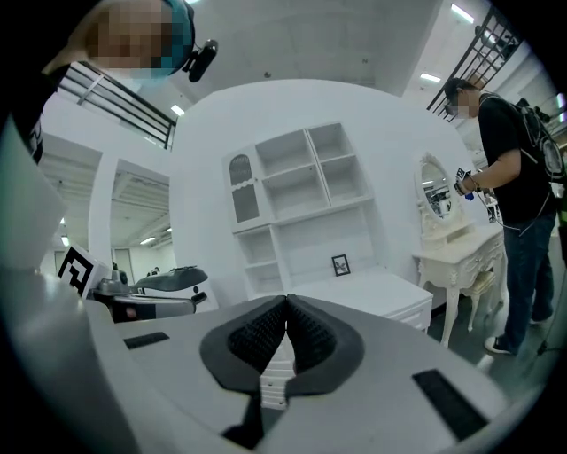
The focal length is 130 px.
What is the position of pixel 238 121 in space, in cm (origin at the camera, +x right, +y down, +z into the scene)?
(-58.3, -132.0, 134.5)

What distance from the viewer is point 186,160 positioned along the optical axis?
1.500 m

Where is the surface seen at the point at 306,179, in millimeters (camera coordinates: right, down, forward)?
(171, -427, 1107)

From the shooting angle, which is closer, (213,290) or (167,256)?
(213,290)

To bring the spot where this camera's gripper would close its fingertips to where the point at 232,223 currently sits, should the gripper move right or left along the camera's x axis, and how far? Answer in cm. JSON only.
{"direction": "left", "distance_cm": 39.3}

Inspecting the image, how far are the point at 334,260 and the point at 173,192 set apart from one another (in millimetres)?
2164

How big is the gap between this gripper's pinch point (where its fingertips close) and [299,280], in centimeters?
107.1

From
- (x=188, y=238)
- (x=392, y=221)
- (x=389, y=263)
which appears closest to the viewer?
(x=389, y=263)

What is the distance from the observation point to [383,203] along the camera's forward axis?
3.338 ft

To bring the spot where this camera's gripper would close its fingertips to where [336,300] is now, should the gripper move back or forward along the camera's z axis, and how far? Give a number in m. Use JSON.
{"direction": "forward", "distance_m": 0.559}

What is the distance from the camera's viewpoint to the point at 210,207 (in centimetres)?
134.1

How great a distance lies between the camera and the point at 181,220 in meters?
1.438

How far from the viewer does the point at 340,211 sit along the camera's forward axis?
107.6cm

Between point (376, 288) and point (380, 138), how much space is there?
1.373 meters

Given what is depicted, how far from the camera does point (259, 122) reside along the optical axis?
1282 millimetres

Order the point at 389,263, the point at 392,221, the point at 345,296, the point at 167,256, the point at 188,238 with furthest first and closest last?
the point at 167,256 > the point at 188,238 > the point at 392,221 > the point at 389,263 > the point at 345,296

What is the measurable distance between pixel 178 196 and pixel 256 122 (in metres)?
1.356

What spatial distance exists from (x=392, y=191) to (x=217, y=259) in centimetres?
181.1

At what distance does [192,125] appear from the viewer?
1.566m

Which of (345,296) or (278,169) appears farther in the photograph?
(278,169)

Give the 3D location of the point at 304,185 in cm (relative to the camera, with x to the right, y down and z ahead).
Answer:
(15.8, -37.9, 113.4)

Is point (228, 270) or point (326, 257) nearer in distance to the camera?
point (326, 257)

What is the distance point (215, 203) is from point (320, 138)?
1211mm

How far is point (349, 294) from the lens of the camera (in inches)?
26.74

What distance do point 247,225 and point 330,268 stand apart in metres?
0.743

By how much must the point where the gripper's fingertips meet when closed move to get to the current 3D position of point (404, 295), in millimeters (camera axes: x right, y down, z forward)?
(558, 257, 361)

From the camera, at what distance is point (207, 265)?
1.320 metres
